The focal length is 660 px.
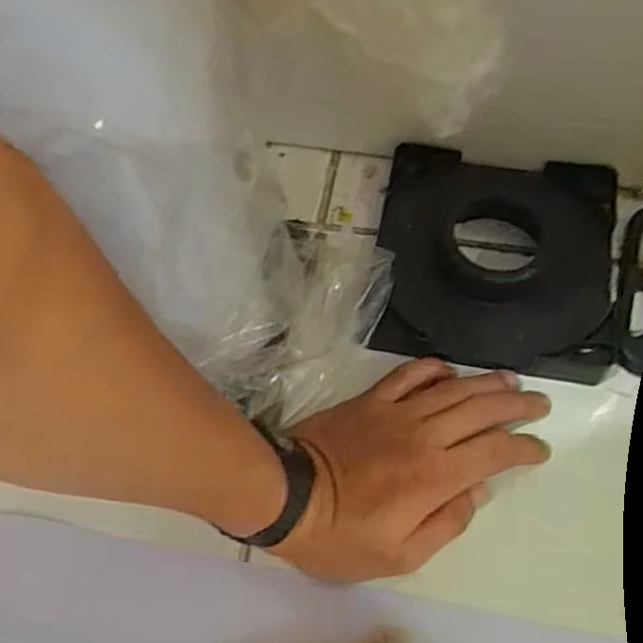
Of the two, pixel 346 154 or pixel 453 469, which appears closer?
pixel 453 469

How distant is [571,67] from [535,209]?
0.208 meters

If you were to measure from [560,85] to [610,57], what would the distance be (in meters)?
0.045

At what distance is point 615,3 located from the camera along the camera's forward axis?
505 millimetres

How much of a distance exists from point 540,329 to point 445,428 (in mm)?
99

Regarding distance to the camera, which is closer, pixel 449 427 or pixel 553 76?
pixel 449 427

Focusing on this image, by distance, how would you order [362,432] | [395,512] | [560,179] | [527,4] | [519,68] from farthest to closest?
[519,68] → [527,4] → [560,179] → [362,432] → [395,512]

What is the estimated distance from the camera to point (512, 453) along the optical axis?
0.351 m

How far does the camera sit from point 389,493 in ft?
1.073

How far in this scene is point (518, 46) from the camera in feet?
1.787

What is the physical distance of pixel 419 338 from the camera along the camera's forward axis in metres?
0.396

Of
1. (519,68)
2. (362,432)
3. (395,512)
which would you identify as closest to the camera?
(395,512)

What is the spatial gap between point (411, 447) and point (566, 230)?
0.633ft

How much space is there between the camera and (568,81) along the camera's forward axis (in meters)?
0.588

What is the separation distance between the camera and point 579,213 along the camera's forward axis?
43.5 centimetres

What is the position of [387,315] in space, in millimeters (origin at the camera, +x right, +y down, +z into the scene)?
(39, -4, 395)

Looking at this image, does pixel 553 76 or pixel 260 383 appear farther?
pixel 553 76

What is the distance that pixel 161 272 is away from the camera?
0.270m

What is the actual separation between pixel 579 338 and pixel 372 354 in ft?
0.401

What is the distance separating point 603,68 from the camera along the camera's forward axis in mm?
575

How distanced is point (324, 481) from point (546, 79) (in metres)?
0.436

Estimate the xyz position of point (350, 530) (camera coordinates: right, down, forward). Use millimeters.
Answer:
(14, 102, 322)

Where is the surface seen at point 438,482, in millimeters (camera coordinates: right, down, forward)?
(58, 80, 330)
